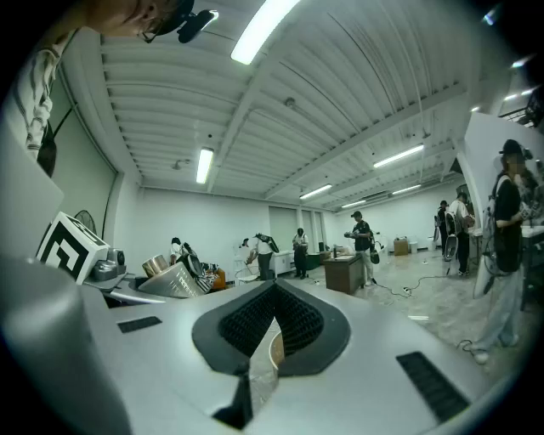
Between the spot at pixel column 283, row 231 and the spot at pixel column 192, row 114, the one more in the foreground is the spot at pixel column 192, row 114.
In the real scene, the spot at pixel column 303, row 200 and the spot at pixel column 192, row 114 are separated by 4.51 m, point to point.
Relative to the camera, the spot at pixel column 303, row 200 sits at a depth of 5.08 m.
